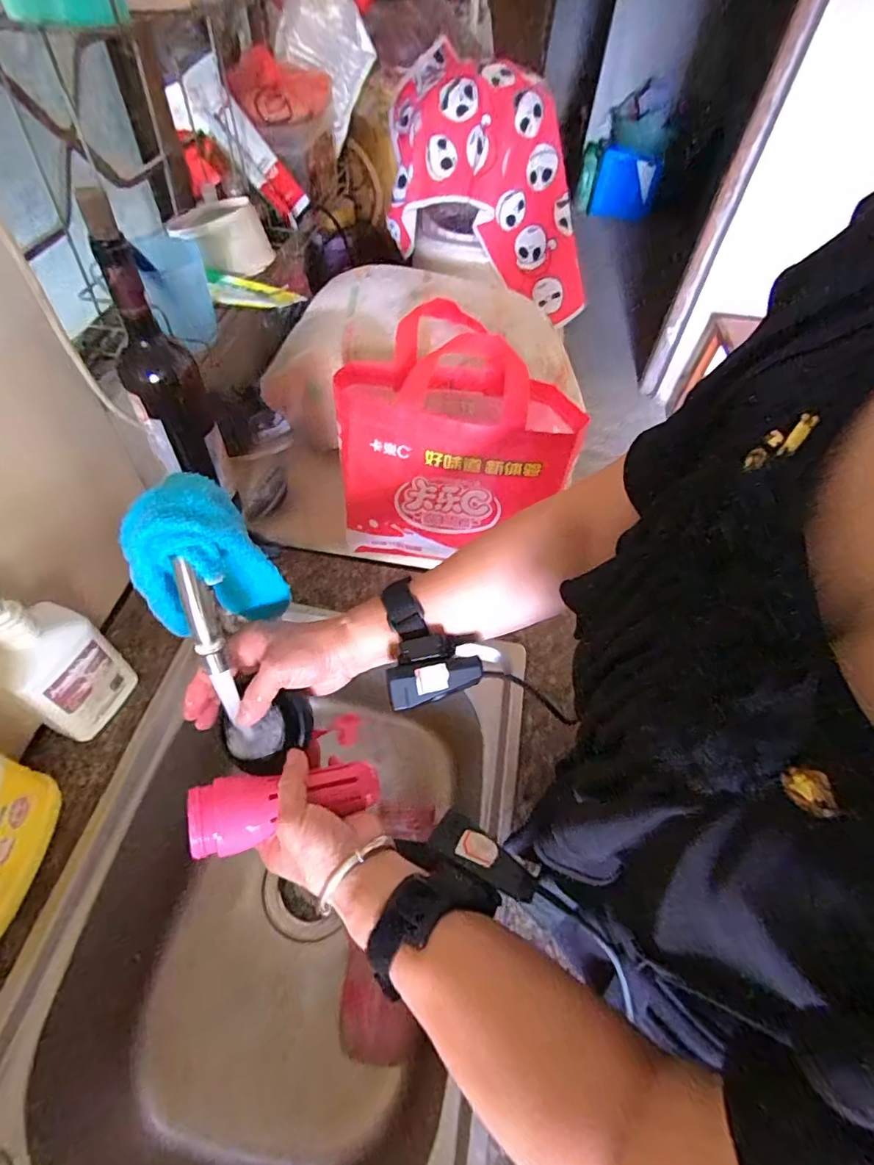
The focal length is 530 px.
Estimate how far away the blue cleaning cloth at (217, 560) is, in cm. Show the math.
Opposite edges: (172, 474), (269, 620)
Physical span ≈ 12.6 cm
Span in pixels = sqrt((269 - 172)^2 + (620 - 474)^2) = 175 px
Distance from the camera = focal length * physical span / span in pixels = 530 * 12.6 / 175 = 38.2 cm
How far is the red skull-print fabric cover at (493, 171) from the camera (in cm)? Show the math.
Opposite edges: (515, 64), (554, 325)
Physical span ≈ 38.3 cm
Span in pixels = sqrt((554 - 515)^2 + (325 - 64)^2) = 264 px
Distance from the camera = focal length * physical span / span in pixels = 530 * 38.3 / 264 = 76.9 cm
